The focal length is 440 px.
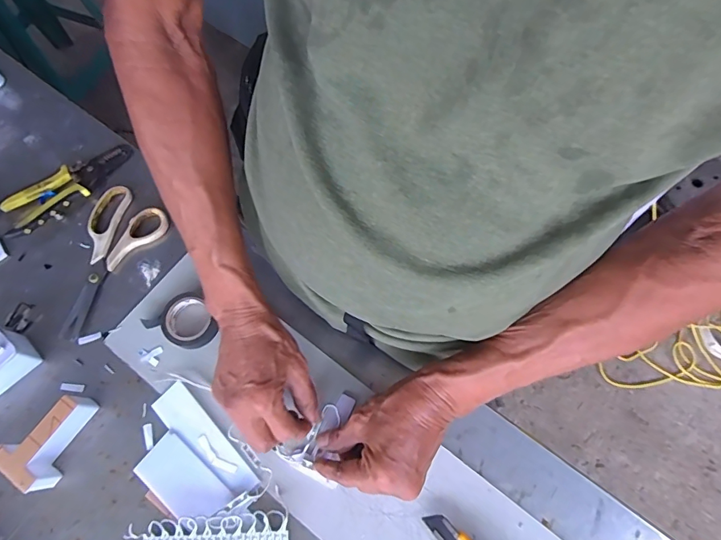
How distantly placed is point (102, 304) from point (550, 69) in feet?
1.626

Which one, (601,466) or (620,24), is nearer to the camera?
(620,24)

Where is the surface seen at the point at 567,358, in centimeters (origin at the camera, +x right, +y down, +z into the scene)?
(15.6, 6.7, 34.5)

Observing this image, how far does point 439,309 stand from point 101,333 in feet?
1.261

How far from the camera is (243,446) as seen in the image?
16.92 inches

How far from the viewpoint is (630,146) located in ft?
0.707

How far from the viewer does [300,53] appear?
274 millimetres

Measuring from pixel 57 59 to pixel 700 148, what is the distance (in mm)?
2001

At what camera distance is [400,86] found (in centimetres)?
24.2

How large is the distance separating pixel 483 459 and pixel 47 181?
1.957ft

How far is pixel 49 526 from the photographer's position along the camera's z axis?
413 mm

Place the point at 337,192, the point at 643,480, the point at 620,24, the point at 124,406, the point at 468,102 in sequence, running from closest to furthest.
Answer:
the point at 620,24, the point at 468,102, the point at 337,192, the point at 124,406, the point at 643,480

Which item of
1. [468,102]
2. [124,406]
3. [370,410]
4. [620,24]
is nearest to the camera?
[620,24]

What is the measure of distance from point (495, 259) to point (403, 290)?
61mm

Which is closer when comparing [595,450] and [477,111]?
[477,111]

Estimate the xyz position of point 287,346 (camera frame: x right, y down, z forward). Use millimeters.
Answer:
(-66, 68, 393)

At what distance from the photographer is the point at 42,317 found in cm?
47.9

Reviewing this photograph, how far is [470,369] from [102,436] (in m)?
0.374

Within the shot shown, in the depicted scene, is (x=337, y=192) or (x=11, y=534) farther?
(x=11, y=534)

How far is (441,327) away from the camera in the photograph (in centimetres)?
33.0

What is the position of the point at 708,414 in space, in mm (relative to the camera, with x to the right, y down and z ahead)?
(908, 379, 1217)

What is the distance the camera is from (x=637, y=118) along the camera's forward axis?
0.656ft

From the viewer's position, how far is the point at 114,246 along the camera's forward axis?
0.508 m
